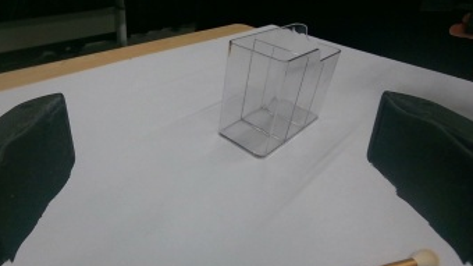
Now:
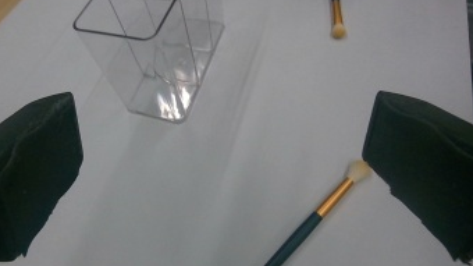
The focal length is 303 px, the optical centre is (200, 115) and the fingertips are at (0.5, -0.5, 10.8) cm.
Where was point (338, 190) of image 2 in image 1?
[399, 263]
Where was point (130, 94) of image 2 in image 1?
[225, 124]
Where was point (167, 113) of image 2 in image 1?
[250, 147]
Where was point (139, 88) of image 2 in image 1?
[234, 124]
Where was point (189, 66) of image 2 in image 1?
[282, 128]
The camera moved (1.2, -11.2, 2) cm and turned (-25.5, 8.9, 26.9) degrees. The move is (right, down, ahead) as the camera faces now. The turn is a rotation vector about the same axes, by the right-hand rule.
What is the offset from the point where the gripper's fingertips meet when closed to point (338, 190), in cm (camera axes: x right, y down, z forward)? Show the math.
Same point in image 1: (399, 263)
Lens distortion: small
With the camera's turn undone = (399, 263) rotated by (25.5, -8.9, -26.9) degrees = (341, 36)
Parallax in y = 36 − 190 = -154 px
Pixels from centre = 36 − 115 = -79 px
Depth = (focal length × move down − pixels from centre × move ahead) / parallax = (303 × (-11.2) − (-79) × 2) / (-154) = (-3393.6 − (-158)) / (-154) = -3235.6 / (-154) = 21.0 cm
Right of the camera = (x − centre x) × depth / focal length = (338 − 200) × 21.0 / 303 = 9.6 cm
Down from the camera = (y − centre y) × depth / focal length = (190 − 115) × 21.0 / 303 = 5.2 cm
Offset = (right, down, depth) − fingertips = (9.6, 5.2, 21.0) − (0.5, -0.5, 10.8) = (9.1, 5.7, 10.2) cm
Between the fingers? no
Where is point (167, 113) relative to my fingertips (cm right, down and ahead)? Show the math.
Same point in image 1: (250, 147)
Lens distortion: small
With the camera's turn undone = (250, 147) rotated by (25.5, -8.9, -26.9) degrees = (182, -4)
Parallax in y = -4 − 113 = -117 px
Pixels from centre = -4 − 115 = -119 px
Depth = (focal length × move down − pixels from centre × move ahead) / parallax = (303 × (-11.2) − (-119) × 2) / (-117) = (-3393.6 − (-238)) / (-117) = -3155.6 / (-117) = 27.0 cm
Right of the camera = (x − centre x) × depth / focal length = (167 − 200) × 27.0 / 303 = -2.9 cm
Down from the camera = (y − centre y) × depth / focal length = (113 − 115) × 27.0 / 303 = -0.2 cm
Offset = (right, down, depth) − fingertips = (-2.9, -0.2, 27.0) − (0.5, -0.5, 10.8) = (-3.4, 0.3, 16.2) cm
Between the fingers? no
